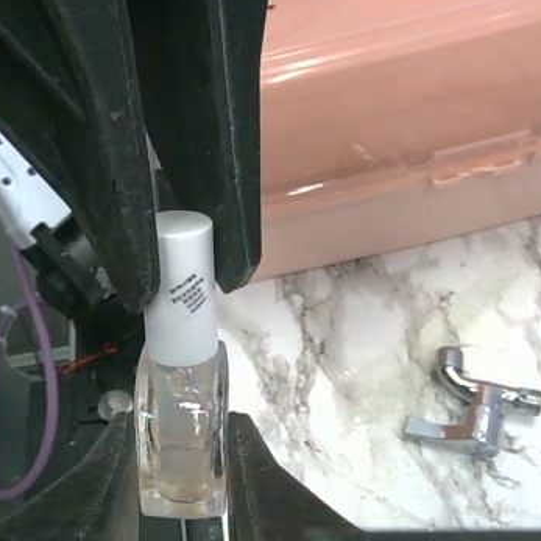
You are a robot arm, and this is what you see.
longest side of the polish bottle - 6.9 cm
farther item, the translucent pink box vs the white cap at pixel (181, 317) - The translucent pink box
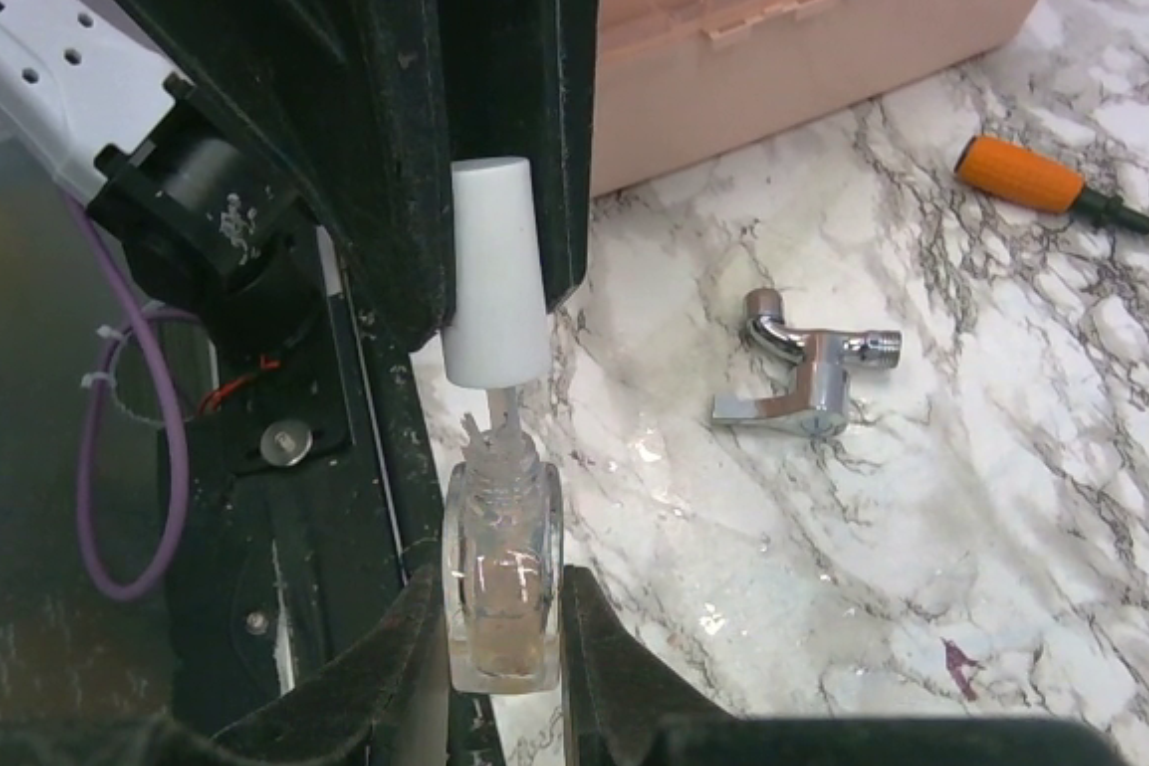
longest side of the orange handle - 6.4 cm
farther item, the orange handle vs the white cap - The orange handle
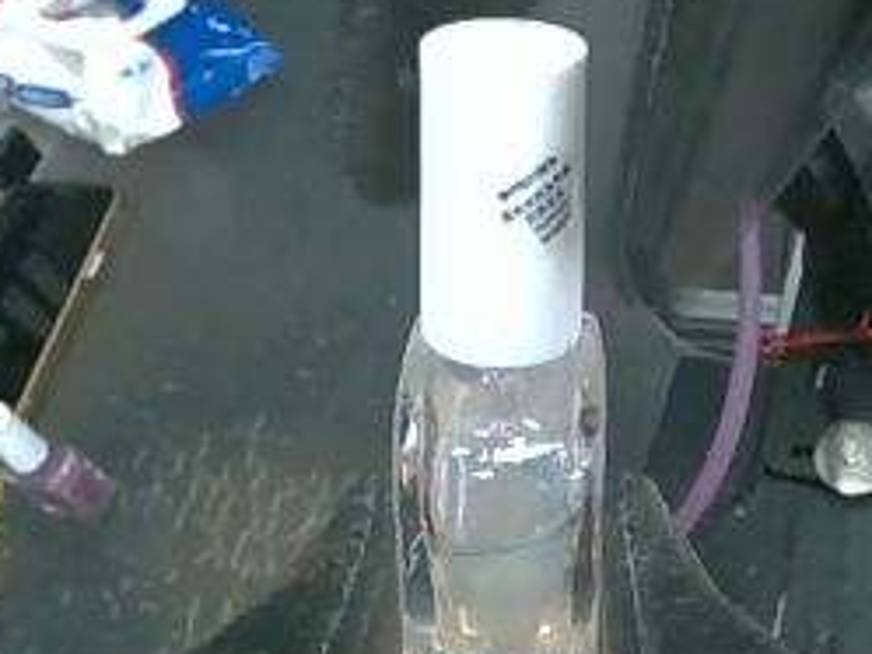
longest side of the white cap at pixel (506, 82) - 3.2 cm
